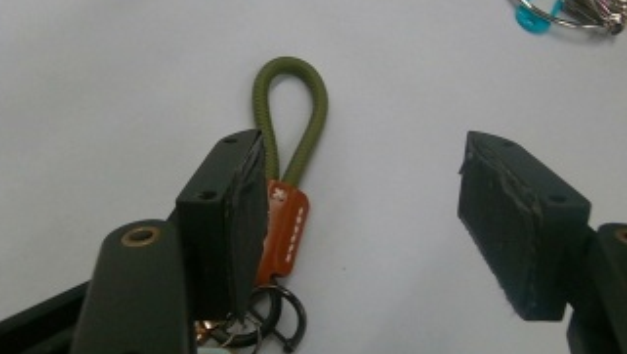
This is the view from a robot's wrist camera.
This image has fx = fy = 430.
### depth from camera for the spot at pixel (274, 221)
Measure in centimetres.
15.9 cm, roughly.

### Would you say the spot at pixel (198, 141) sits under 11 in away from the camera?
yes

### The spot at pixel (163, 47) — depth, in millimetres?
It's 191 mm away.

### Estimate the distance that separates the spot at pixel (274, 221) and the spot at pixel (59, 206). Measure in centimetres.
It's about 7.7 cm.

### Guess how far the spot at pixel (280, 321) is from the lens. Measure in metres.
Estimated at 0.153 m.

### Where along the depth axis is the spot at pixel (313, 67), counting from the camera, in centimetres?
20.1 cm, roughly.

